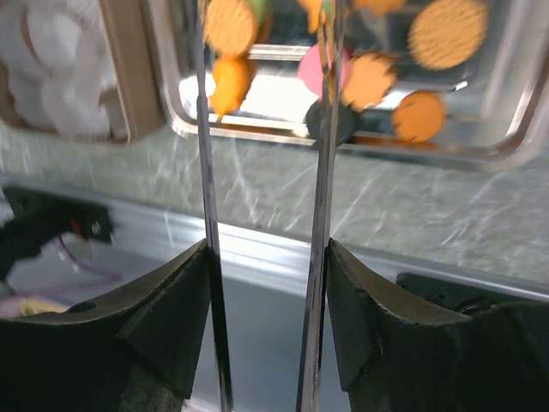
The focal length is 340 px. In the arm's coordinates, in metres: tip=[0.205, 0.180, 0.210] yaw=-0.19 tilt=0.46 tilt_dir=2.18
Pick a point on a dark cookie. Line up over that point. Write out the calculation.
Dark cookie: pixel (346, 124)
Going straight down, the gripper lands at: (346, 120)
Error right in the picture ≈ 0.000 m
Error up in the picture ≈ -0.003 m
Picture right, in the arm's axes = (cos(yaw), sin(yaw)) = (cos(-0.19), sin(-0.19)) = (0.982, -0.189)
Picture up, in the arm's axes = (-sin(yaw), cos(yaw)) = (0.189, 0.982)
Move = error right × picture right + error up × picture up = 0.000 × (0.982, -0.189) + (-0.003) × (0.189, 0.982) = (-0.001, -0.003) m
New position = tip + move = (0.205, 0.180) + (-0.001, -0.003) = (0.204, 0.177) m
Distance to move = √((-0.001)² + (-0.003)²) = 0.003 m
Lined up already (within 0.02 m)? 0.003 < 0.02, so yes
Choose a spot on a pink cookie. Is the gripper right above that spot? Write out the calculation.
Pink cookie: pixel (314, 74)
Going straight down, the gripper lands at: (346, 120)
Error right in the picture ≈ -0.031 m
Error up in the picture ≈ 0.036 m
Picture right, in the arm's axes = (cos(yaw), sin(yaw)) = (cos(-0.19), sin(-0.19)) = (0.982, -0.189)
Picture up, in the arm's axes = (-sin(yaw), cos(yaw)) = (0.189, 0.982)
Move = error right × picture right + error up × picture up = -0.031 × (0.982, -0.189) + 0.036 × (0.189, 0.982) = (-0.024, 0.041) m
New position = tip + move = (0.205, 0.180) + (-0.024, 0.041) = (0.181, 0.221) m
Distance to move = √((-0.024)² + 0.041²) = 0.048 m
Lined up (within 0.02 m)? 0.048 ≥ 0.02, so no
